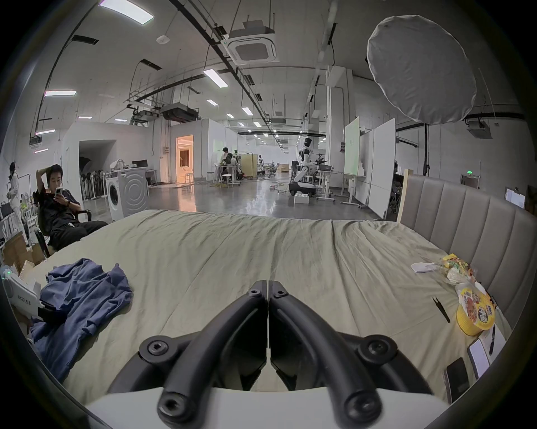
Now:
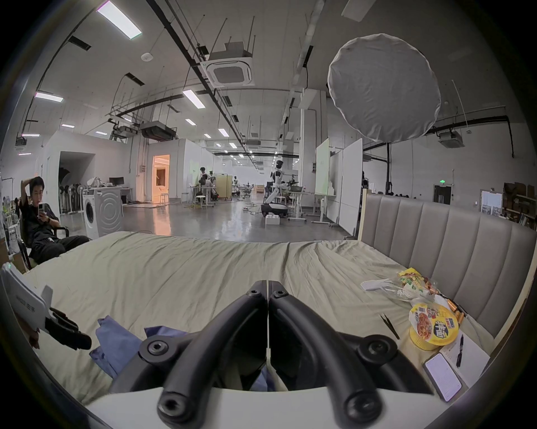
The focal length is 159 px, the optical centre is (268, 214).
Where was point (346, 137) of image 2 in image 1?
[373, 117]
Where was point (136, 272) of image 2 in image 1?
[169, 251]
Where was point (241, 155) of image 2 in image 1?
[265, 134]
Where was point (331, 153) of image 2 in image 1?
[361, 133]
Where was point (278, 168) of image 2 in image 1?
[306, 146]
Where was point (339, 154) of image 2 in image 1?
[369, 133]
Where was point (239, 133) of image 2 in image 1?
[263, 111]
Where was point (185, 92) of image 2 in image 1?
[205, 72]
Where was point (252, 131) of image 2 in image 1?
[276, 109]
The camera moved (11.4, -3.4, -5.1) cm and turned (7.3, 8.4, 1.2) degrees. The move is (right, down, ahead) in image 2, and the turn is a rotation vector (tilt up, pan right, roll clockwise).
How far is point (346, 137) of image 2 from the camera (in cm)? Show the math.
Match in image 1: (373, 117)
Lens distortion: too large to triangulate
Depth: about 690.6 cm
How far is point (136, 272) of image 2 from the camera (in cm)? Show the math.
Match in image 1: (169, 251)
Lens distortion: too large to triangulate
Depth: about 48.0 cm
